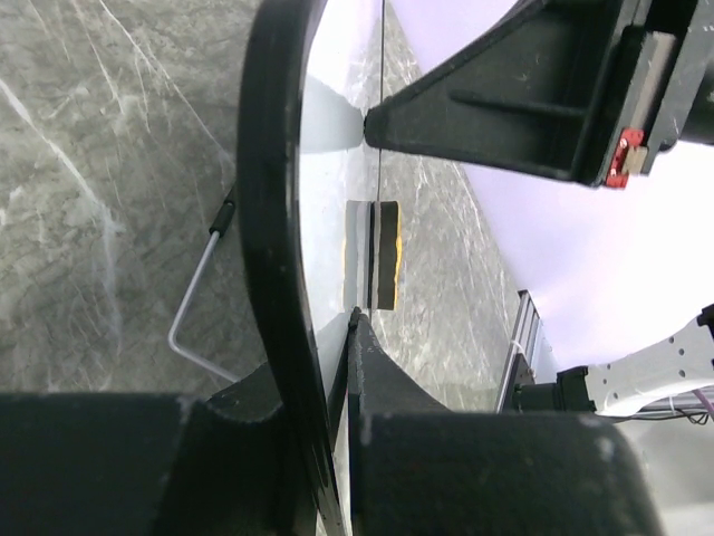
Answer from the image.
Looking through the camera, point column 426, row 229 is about 0.59 metres away.
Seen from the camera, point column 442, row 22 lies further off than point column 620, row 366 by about 0.21 metres.
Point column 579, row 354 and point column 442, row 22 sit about 0.71 metres from each other.
